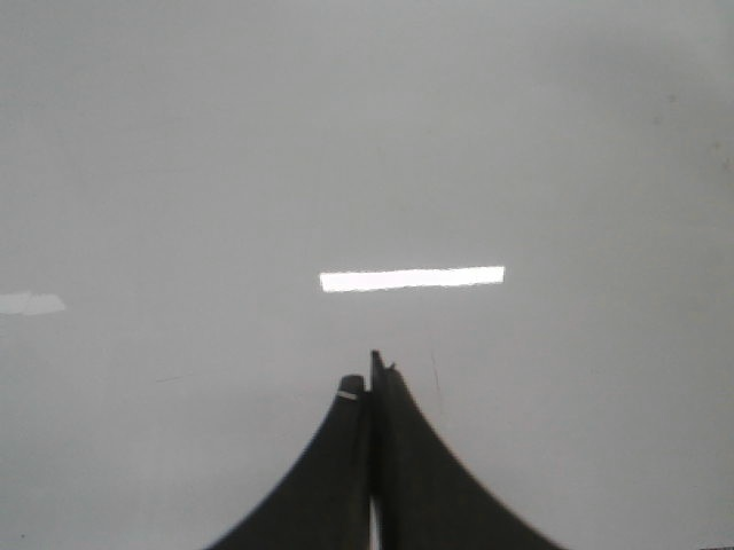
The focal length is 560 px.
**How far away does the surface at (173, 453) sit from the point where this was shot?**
approx. 36.1 centimetres

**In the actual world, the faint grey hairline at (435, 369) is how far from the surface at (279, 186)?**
approx. 16.0 centimetres

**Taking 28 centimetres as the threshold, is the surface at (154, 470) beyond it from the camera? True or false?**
true

